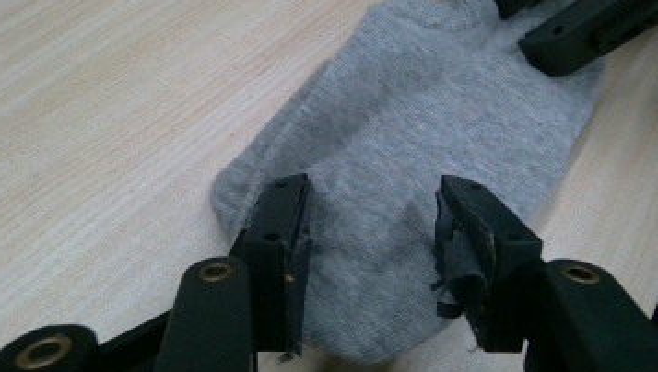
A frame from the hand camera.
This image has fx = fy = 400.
1. Let me know the depth of the spot at 446,54.
13.8cm
2. If you stretched a string from the spot at 174,288 straight to the spot at 634,174, how long would it be?
15.7cm
3. What's the depth of the spot at 371,339 in this frame?
9.2cm
4. Hey, which is nearer the camera, the spot at 100,65 or the spot at 424,275?
The spot at 424,275
5. Say which is more distant from the camera: the spot at 286,186 or the spot at 634,174.
The spot at 634,174
